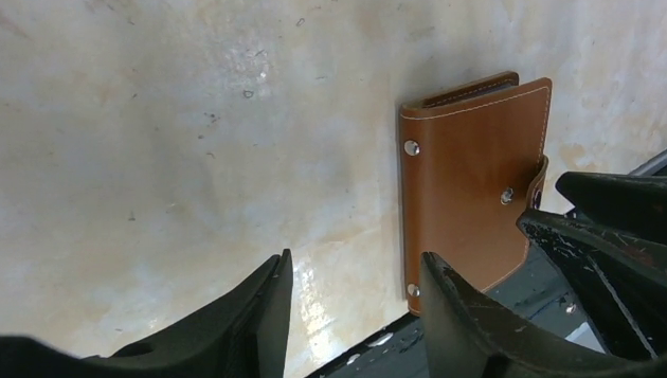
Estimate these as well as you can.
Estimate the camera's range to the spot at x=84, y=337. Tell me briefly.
Maybe 149mm.
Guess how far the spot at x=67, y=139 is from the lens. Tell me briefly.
I'd estimate 127mm.
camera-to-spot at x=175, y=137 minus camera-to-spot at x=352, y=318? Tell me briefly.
Estimated -72mm.
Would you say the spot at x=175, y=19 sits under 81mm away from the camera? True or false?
False
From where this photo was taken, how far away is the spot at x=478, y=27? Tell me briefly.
Somewhere near 192mm.
